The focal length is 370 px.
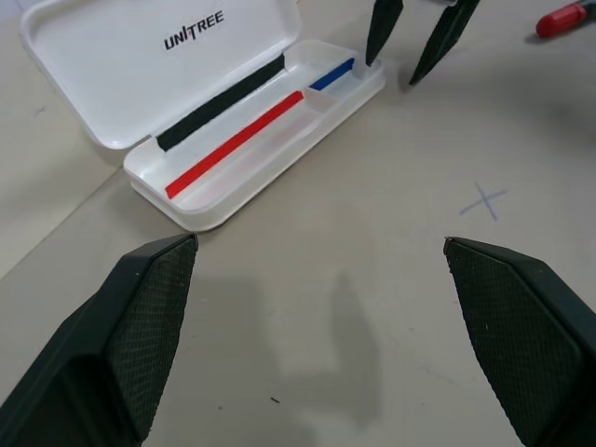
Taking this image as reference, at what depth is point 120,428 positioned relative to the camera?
0.06m

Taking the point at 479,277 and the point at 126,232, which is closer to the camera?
the point at 479,277

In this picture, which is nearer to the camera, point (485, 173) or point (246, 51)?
point (485, 173)

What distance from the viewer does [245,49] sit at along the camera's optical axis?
33.2 cm

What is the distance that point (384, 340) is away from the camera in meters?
0.18

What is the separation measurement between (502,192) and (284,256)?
13.7 centimetres

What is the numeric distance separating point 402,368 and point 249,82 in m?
0.26

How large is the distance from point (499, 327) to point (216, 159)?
23.6 centimetres

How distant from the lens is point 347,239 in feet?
0.72

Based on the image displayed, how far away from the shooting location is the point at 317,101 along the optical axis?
11.75 inches

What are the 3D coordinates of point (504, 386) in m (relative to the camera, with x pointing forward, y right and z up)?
(0.075, 0.042, -0.033)

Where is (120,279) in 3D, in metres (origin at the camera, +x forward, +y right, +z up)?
(0.069, -0.033, -0.010)

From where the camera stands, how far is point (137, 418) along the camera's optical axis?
0.07 m

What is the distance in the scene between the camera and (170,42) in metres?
0.28

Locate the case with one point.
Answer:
(113,84)

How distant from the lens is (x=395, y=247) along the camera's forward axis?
212 millimetres

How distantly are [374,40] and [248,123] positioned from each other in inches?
4.51
